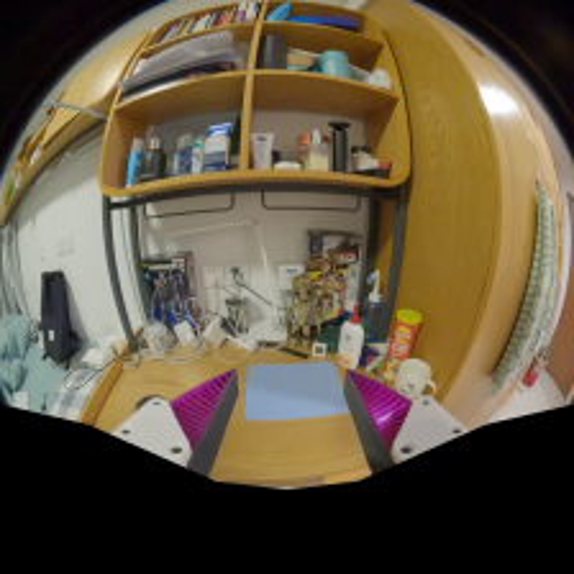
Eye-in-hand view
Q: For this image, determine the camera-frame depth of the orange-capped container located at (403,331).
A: about 19.8 inches
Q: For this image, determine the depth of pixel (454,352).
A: about 15.4 inches
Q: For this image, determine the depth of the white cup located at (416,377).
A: about 18.8 inches
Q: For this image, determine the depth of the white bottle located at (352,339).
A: about 23.7 inches
